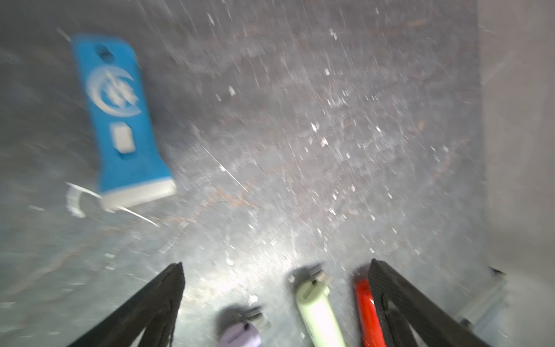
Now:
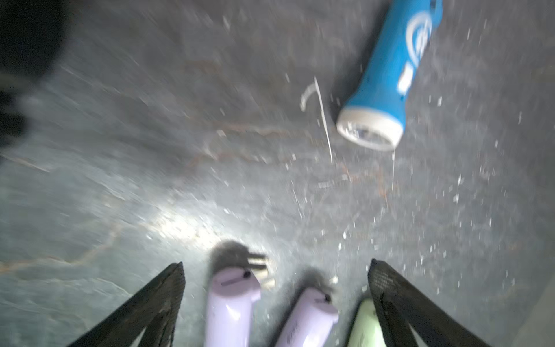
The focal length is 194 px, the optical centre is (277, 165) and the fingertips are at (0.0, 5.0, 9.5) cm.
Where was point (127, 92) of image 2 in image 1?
out of view
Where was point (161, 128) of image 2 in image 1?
out of view
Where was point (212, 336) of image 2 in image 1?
out of view
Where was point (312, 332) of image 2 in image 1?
out of view
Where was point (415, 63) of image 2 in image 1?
[125, 115]
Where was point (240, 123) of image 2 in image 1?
[20, 281]
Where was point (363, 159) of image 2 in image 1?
[191, 197]
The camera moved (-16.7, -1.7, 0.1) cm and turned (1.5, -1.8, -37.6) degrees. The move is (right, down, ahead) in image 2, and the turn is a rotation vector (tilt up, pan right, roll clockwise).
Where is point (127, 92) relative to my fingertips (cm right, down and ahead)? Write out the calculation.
Same point in image 1: out of view, so can't triangulate
Depth by eye ~ 12.1 cm
Right of the camera ~ -9.3 cm
Down from the camera ~ -4.2 cm
From the fingertips = (right, down, depth) - fingertips = (-9.3, -4.2, 12.1) - (0.0, 5.0, 9.5) = (-9.3, -9.2, 2.6) cm
Would closing now pinch that exact spot? no
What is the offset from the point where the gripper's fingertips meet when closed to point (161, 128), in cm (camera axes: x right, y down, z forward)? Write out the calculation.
Same point in image 1: out of view, so can't triangulate
Depth by eye ~ 13.1 cm
Right of the camera ~ -7.8 cm
Down from the camera ~ -2.3 cm
From the fingertips = (right, down, depth) - fingertips = (-7.8, -2.3, 13.1) - (0.0, 5.0, 9.5) = (-7.8, -7.3, 3.6) cm
Would closing now pinch that exact spot? no
